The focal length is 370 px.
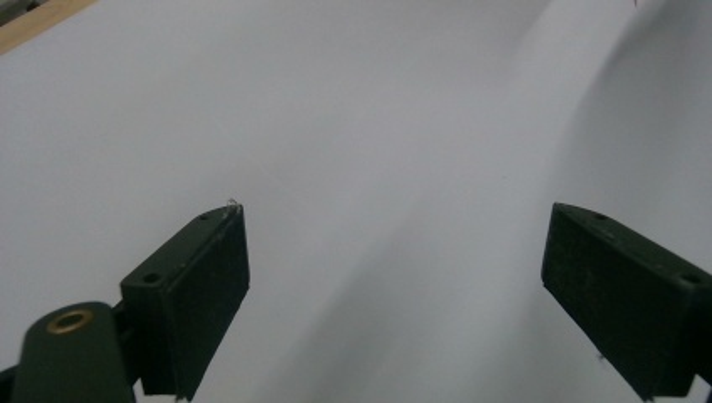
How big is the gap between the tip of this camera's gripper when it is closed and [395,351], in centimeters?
6.0

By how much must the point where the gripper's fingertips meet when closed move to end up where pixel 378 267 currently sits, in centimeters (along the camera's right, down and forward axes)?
(0.0, 2.2, 4.8)

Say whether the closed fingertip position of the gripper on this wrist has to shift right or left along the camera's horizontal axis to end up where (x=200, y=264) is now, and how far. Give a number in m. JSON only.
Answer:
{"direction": "left", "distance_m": 0.041}

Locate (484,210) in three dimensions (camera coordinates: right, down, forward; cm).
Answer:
(6.0, 0.4, 17.2)

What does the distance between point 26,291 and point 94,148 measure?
84mm

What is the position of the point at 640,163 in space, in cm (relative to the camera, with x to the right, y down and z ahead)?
(14.0, -1.9, 17.9)

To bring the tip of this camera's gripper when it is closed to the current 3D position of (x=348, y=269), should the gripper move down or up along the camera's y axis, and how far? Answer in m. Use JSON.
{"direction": "down", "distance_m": 0.023}

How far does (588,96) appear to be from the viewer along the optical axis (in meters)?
0.203

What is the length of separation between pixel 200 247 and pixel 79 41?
0.285 m

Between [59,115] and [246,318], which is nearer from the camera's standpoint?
[246,318]

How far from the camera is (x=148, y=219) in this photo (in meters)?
0.183

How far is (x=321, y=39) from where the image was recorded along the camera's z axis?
246mm

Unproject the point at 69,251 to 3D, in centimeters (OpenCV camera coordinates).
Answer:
(-14.0, 2.4, 17.6)

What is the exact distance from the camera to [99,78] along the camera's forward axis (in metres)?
0.242

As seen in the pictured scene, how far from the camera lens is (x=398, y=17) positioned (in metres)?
0.253

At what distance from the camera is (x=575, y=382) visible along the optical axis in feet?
0.436

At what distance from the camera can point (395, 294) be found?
0.155 m

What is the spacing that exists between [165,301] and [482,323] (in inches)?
4.81

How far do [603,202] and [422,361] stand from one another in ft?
0.372

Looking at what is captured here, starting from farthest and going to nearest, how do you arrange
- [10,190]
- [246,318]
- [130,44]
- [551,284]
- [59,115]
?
[130,44] > [59,115] > [10,190] > [246,318] > [551,284]

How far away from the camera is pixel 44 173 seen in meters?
0.202

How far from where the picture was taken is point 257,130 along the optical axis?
20.8 cm

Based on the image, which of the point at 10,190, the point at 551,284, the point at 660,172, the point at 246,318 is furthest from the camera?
the point at 10,190

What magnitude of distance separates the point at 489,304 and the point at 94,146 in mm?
228

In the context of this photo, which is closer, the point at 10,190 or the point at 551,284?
the point at 551,284

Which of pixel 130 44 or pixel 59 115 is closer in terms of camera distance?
pixel 59 115

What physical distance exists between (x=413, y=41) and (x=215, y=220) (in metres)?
0.201
